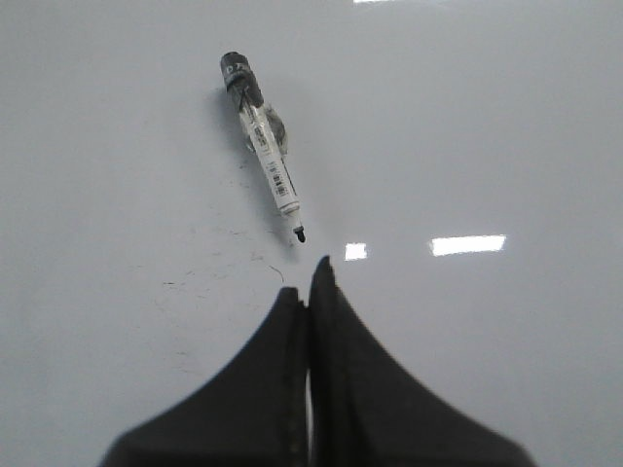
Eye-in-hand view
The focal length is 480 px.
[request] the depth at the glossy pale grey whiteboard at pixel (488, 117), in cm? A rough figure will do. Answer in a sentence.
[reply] The glossy pale grey whiteboard at pixel (488, 117) lies at roughly 34 cm from the camera.
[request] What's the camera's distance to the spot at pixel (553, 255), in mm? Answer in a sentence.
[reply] The spot at pixel (553, 255) has a depth from the camera of 328 mm.
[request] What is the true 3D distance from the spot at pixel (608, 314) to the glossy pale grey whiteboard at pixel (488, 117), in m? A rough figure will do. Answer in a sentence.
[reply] Between the spot at pixel (608, 314) and the glossy pale grey whiteboard at pixel (488, 117), the distance is 0.16 m.
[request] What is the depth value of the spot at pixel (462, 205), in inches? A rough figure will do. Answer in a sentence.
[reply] The estimated depth of the spot at pixel (462, 205) from the camera is 13 in.
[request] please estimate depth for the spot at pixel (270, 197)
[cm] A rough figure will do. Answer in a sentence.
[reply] The camera sees the spot at pixel (270, 197) at a depth of 34 cm.
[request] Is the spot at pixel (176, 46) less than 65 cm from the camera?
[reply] yes
